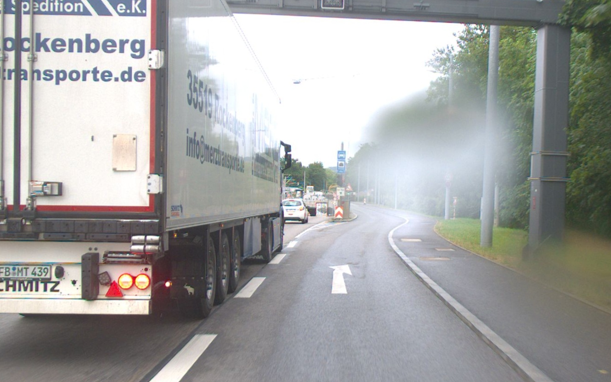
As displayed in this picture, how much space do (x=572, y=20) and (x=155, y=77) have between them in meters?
12.4

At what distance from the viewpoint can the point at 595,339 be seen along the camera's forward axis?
7595 mm

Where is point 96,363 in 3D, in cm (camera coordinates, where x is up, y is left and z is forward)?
(-143, 181, 658)

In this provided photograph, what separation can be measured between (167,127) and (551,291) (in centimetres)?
760

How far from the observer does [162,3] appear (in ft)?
20.8

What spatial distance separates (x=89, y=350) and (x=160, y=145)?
8.04ft

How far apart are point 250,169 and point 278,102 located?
21.7ft

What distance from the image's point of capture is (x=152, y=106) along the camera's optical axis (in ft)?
19.7

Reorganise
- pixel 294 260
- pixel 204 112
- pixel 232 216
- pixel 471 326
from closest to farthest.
1. pixel 204 112
2. pixel 471 326
3. pixel 232 216
4. pixel 294 260

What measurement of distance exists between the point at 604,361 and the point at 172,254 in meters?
4.64

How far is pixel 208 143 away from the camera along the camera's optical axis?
339 inches

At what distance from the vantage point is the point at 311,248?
22.2 meters

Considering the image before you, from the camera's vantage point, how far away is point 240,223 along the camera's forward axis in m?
12.0

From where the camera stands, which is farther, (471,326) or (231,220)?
(231,220)

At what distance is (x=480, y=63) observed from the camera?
185ft

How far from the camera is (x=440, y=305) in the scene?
34.9 ft

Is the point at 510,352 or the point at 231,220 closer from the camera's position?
the point at 510,352

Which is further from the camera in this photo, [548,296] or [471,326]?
[548,296]

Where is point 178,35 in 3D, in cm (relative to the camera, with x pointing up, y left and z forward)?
(137, 117, 699)

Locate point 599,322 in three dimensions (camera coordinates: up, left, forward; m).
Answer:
(-1.51, -3.53, 8.74)

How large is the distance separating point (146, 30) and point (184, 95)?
131cm

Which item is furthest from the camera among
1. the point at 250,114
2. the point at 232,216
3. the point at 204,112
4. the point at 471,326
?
the point at 250,114

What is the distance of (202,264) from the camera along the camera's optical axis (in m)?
9.07
